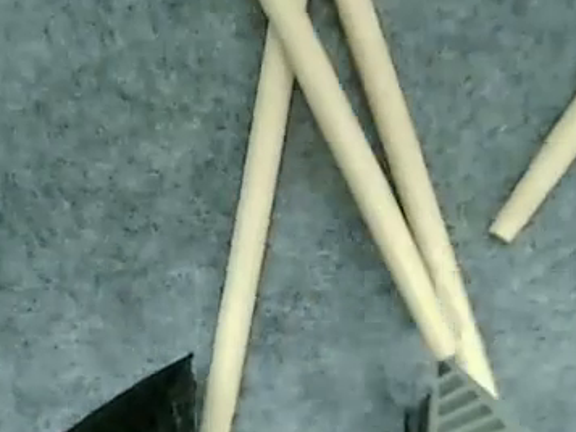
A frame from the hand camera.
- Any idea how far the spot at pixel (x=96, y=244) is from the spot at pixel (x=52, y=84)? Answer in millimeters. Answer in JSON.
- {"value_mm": 28}
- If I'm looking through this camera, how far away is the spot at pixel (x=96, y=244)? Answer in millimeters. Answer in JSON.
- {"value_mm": 126}
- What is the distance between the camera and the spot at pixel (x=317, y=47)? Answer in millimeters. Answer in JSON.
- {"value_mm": 122}
